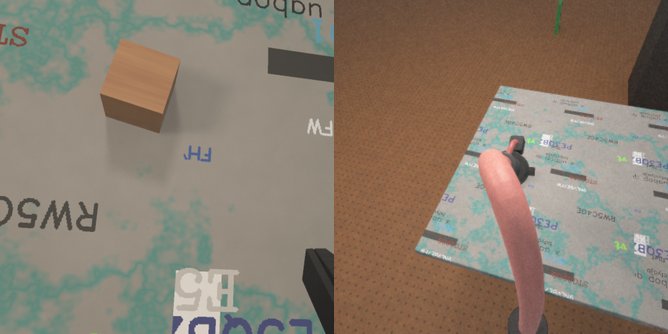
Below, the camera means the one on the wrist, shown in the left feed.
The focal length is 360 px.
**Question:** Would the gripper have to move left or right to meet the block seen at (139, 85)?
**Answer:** left

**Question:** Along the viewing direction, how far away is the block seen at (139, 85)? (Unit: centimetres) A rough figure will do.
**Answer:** 21

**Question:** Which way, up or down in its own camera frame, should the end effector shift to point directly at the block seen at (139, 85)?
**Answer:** up

